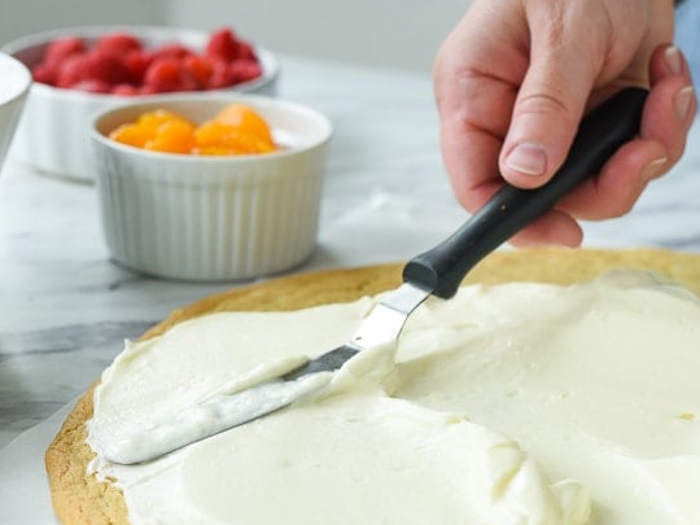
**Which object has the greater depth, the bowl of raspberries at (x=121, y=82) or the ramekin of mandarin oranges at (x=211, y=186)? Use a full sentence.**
In terms of distance to the camera, between the bowl of raspberries at (x=121, y=82) and the ramekin of mandarin oranges at (x=211, y=186) the larger belongs to the bowl of raspberries.

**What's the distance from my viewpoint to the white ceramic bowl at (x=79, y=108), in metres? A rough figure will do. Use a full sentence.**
By my estimate, the white ceramic bowl at (x=79, y=108) is 0.83 m from the camera.

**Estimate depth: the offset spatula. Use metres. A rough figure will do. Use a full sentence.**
The camera sees the offset spatula at a depth of 0.65 m.

